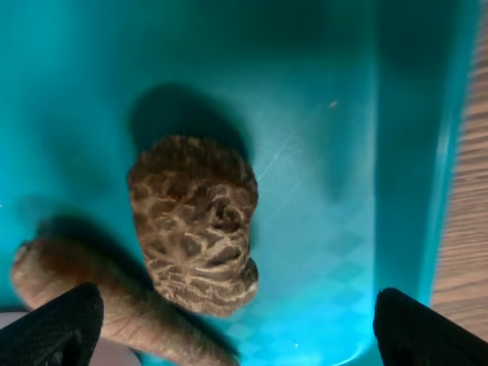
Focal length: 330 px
(1) Looking down from my wrist, is the carrot near (57, 263) off to my left?
Solution: Yep
(2) To aim at the teal tray near (330, 76), must I shift up or down in what my camera sees?
Solution: Camera frame says up.
(3) If the gripper were to line up with the teal tray near (330, 76), would it shift left or right?
Solution: The teal tray near (330, 76)? right.
(4) Up or down from the gripper's aim in the wrist cam: how far to the carrot near (57, 263)?
Solution: Just 0.1 cm up.
(5) How far forward, along the gripper's axis, is the carrot near (57, 263) from the tips of the jaws?
Solution: About 1.4 cm, forward only.
